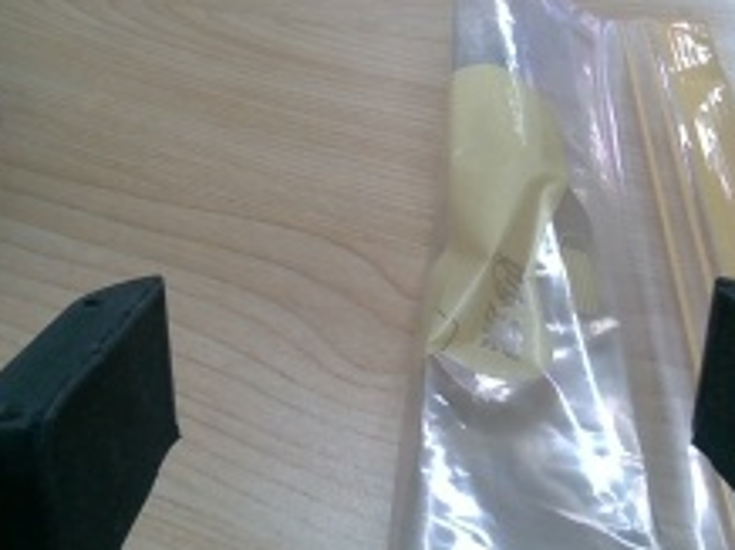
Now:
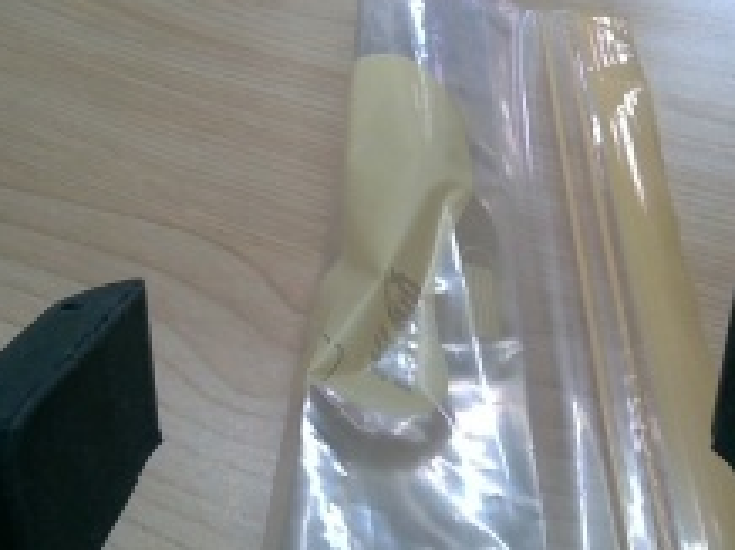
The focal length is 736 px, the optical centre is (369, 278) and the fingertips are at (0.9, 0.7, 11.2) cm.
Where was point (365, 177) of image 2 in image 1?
[468, 174]
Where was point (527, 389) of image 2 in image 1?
[626, 362]
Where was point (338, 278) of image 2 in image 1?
[448, 264]
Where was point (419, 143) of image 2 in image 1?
[516, 143]
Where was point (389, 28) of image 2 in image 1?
[481, 42]
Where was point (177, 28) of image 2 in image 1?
[283, 54]
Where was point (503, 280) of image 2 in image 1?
[598, 264]
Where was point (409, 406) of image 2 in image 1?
[519, 375]
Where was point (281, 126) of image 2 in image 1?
[384, 136]
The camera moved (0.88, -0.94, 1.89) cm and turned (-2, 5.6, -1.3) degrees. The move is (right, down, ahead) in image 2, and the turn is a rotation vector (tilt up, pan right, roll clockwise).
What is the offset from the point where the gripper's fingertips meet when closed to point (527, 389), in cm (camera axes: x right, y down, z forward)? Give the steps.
Same point in image 1: (626, 362)
Lens distortion: small
Corrected for the turn = (626, 362) rotated by (2, -5.6, 1.3) degrees = (545, 339)
Disparity in y = 339 - 389 = -50 px
Pixels from centre = 339 - 278 = 61 px
Depth = (focal length * move down - pixels from centre * move ahead) / disparity = (736 * (-0.94) - 61 * 1.89) / (-50) = (-691.84 - 115.29) / (-50) = -807.13 / (-50) = 16.1 cm
Right of the camera = (x - centre x) * depth / focal length = (527 - 369) * 16.1 / 736 = 3.5 cm
Down from the camera = (y - centre y) * depth / focal length = (389 - 278) * 16.1 / 736 = 2.4 cm
Offset = (right, down, depth) - fingertips = (3.5, 2.4, 16.1) - (0.9, 0.7, 11.2) = (2.6, 1.7, 4.9) cm
Is that point where the fingertips would close? no
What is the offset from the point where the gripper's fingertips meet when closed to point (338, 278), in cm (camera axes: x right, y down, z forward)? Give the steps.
Same point in image 1: (448, 264)
Lens distortion: small
Corrected for the turn = (448, 264) rotated by (2, -5.6, 1.3) degrees = (376, 239)
Disparity in y = 239 - 278 = -39 px
Pixels from centre = 239 - 278 = -39 px
Depth = (focal length * move down - pixels from centre * move ahead) / disparity = (736 * (-0.94) - (-39) * 1.89) / (-39) = (-691.84 - (-73.71)) / (-39) = -618.13 / (-39) = 15.8 cm
Right of the camera = (x - centre x) * depth / focal length = (338 - 369) * 15.8 / 736 = -0.7 cm
Down from the camera = (y - centre y) * depth / focal length = (278 - 278) * 15.8 / 736 = 0.0 cm
Offset = (right, down, depth) - fingertips = (-0.7, 0.0, 15.8) - (0.9, 0.7, 11.2) = (-1.6, -0.7, 4.6) cm
Is that point where the fingertips would close? no
